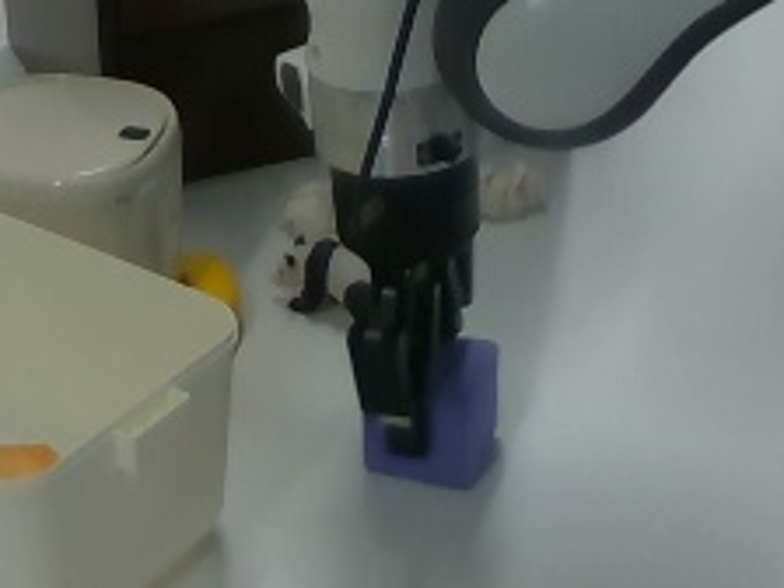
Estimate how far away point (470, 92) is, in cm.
91.5
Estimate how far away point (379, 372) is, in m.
1.08
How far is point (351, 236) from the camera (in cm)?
108.0
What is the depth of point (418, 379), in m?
1.11
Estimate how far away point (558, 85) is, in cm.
88.8
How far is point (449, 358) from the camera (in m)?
1.18
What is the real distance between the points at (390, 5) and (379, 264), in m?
0.15
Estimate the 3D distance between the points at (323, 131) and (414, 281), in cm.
9.5
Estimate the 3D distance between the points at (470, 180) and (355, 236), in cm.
6.3
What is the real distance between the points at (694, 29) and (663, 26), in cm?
1.4
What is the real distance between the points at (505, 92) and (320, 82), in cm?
14.8
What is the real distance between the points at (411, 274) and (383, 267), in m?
0.02
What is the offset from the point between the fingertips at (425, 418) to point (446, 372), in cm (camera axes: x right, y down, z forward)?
1.4, -2.5, 1.2
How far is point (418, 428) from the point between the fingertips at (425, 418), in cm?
4.1
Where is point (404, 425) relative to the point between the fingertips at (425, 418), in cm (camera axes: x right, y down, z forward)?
-1.9, 0.4, -4.6
